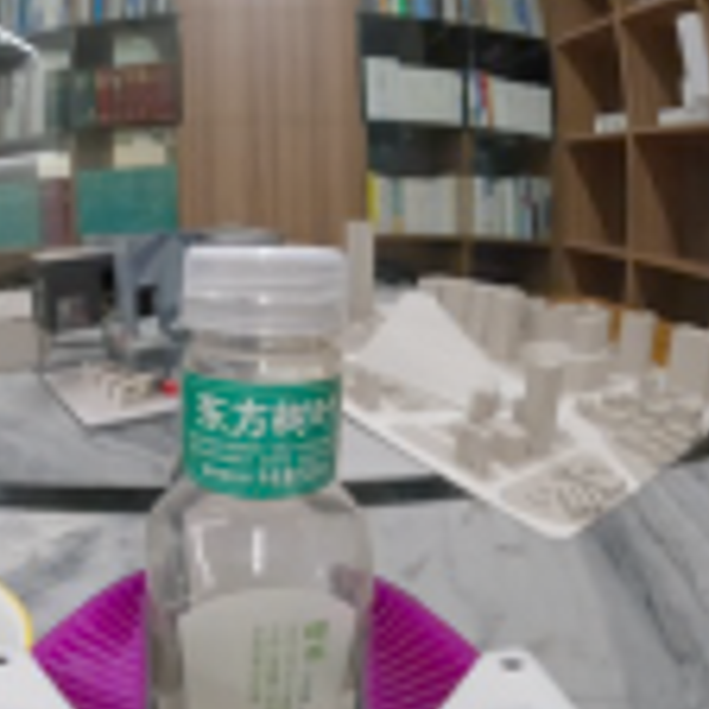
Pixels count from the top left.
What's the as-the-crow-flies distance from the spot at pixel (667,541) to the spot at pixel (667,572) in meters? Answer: 0.05 m.
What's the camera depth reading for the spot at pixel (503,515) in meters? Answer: 0.44 m.
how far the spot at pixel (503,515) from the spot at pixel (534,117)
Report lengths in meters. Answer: 2.40 m.
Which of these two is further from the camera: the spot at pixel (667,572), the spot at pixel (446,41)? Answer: The spot at pixel (446,41).
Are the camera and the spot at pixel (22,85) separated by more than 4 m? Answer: No.
